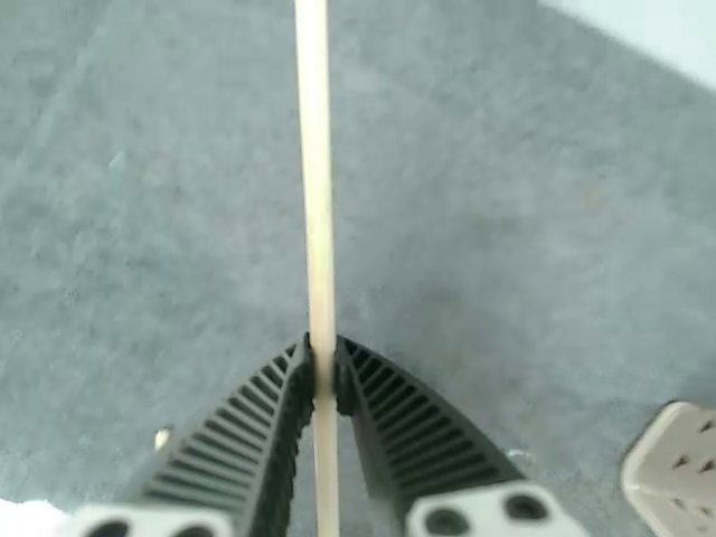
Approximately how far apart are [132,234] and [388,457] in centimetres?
20.6

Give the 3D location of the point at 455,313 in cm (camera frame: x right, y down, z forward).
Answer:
(5.6, 2.5, 28.2)

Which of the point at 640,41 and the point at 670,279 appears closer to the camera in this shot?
the point at 670,279

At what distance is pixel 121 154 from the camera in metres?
0.257

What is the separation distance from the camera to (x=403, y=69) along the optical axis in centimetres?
30.5

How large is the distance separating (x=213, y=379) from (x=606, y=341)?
0.738 feet

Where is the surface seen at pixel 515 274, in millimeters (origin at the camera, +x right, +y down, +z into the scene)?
(93, 3, 295)

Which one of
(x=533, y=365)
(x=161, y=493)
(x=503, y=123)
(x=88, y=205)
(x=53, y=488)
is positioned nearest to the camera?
(x=161, y=493)

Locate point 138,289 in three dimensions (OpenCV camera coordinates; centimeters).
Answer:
(-10.6, 1.0, 24.6)

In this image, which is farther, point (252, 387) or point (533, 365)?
point (533, 365)

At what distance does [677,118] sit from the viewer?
0.349m

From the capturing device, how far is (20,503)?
0.218m

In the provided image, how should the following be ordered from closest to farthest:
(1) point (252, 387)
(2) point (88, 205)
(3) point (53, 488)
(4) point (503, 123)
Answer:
(1) point (252, 387), (3) point (53, 488), (2) point (88, 205), (4) point (503, 123)

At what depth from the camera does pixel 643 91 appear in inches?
13.63

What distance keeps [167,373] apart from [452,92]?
8.97 inches

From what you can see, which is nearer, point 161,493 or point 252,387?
point 161,493

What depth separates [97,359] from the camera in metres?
0.236

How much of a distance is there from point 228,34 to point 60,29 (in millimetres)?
85

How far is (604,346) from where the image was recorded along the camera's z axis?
0.982ft

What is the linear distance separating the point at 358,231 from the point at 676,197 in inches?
8.62

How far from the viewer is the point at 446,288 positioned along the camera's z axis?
0.284 meters

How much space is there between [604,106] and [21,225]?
0.347 meters

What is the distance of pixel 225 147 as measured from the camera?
270mm
